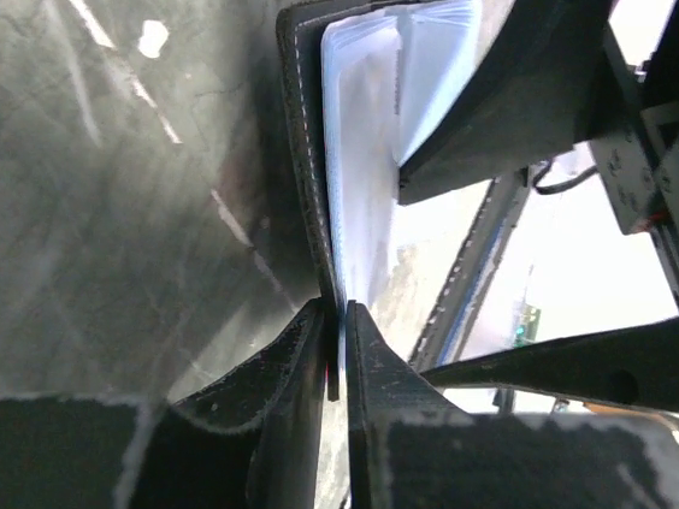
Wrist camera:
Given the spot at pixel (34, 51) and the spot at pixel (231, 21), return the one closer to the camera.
The spot at pixel (34, 51)

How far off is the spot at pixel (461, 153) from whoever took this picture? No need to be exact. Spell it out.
Seven inches

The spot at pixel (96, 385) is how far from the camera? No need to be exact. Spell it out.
Four inches

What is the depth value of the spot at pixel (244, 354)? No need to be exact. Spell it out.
Six inches

